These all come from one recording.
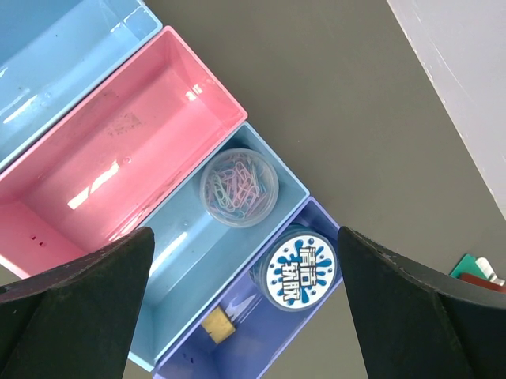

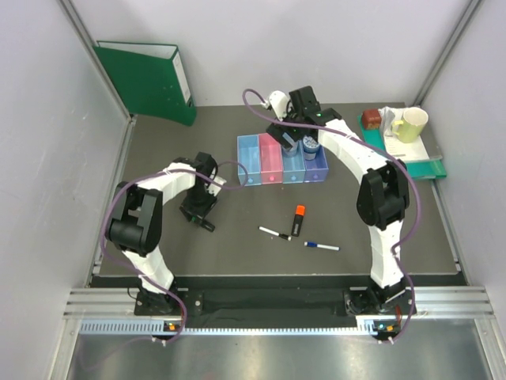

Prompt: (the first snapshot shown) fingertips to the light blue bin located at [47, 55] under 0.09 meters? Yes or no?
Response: No

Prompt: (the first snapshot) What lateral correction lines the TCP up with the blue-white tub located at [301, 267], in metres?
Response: right 0.041

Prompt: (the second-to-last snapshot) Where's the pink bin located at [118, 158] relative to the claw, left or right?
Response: left

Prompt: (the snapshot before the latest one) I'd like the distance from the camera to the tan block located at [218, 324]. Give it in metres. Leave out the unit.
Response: 0.283

